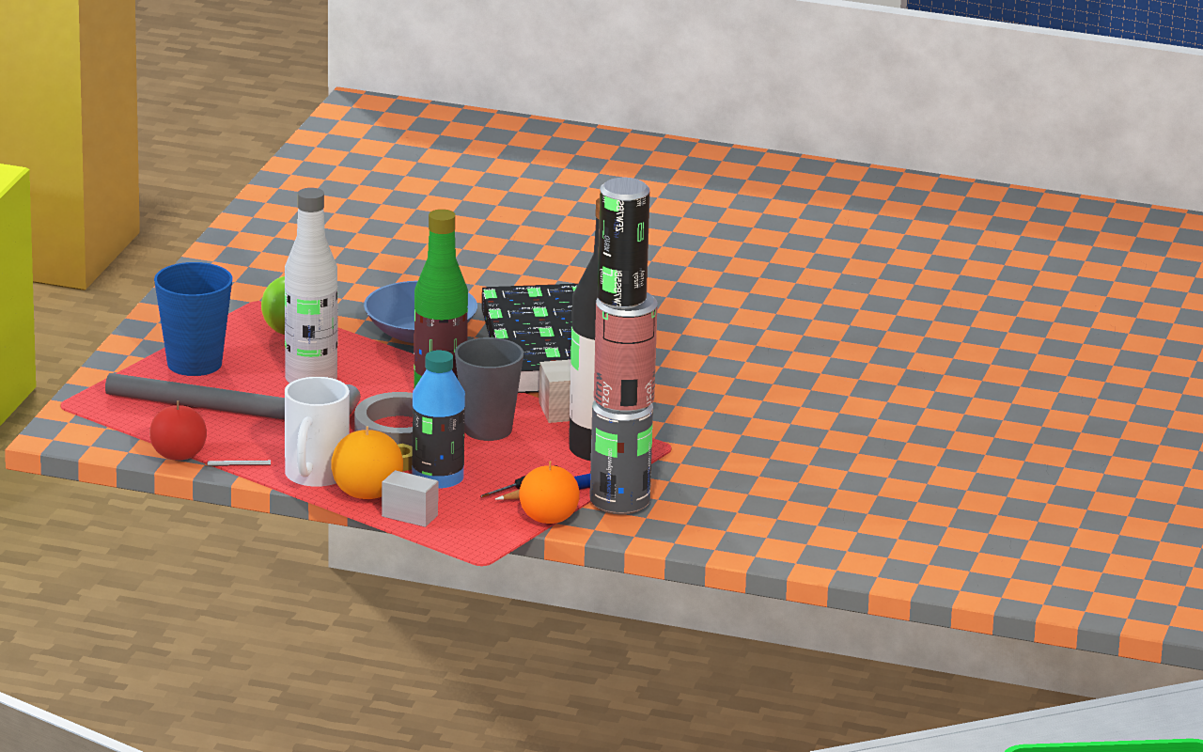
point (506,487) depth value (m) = 5.36
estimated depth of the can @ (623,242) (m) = 5.18
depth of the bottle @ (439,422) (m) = 5.33
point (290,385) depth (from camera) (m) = 5.36
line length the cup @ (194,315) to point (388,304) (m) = 0.29
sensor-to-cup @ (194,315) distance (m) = 5.55
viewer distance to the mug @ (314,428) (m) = 5.33
